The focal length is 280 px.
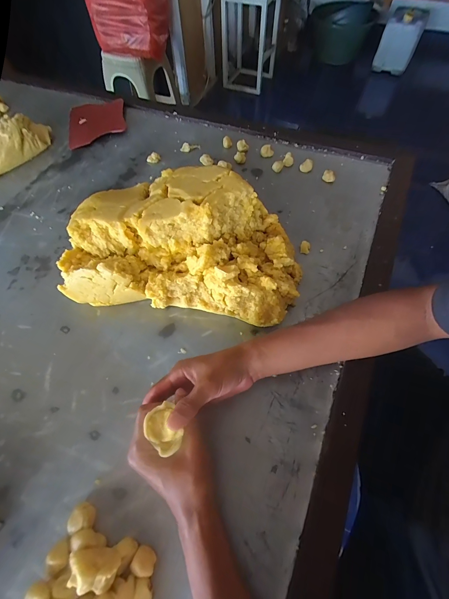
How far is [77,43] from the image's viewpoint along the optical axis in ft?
4.570

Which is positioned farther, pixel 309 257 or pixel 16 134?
pixel 16 134

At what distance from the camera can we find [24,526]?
0.302 meters

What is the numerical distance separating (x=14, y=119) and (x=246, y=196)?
56.6 cm

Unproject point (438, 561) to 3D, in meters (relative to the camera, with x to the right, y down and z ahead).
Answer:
(0.231, 0.282, 0.299)

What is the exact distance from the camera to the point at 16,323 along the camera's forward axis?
0.413 metres

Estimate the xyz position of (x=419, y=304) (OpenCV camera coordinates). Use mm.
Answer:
(225, 6, 321)

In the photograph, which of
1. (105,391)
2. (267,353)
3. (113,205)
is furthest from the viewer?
(113,205)

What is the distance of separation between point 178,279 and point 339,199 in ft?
1.170

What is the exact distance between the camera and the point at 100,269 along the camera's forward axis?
1.220 ft

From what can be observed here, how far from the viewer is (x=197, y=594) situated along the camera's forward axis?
231 millimetres

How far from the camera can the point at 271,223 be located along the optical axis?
448 millimetres

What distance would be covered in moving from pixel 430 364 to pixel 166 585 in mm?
474

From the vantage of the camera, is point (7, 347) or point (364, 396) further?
point (364, 396)

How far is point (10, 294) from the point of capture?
1.436 ft

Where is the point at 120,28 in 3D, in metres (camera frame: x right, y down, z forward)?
(-0.510, -1.322, 1.356)

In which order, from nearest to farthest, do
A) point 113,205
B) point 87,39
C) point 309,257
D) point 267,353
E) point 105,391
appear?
1. point 267,353
2. point 105,391
3. point 113,205
4. point 309,257
5. point 87,39

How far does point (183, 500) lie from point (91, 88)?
1.953 m

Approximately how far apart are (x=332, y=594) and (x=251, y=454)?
0.769 ft

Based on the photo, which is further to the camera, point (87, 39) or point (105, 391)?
point (87, 39)

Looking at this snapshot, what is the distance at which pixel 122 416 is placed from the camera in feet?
1.154

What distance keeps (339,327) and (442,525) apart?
0.245 meters

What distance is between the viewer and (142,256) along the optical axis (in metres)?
0.400
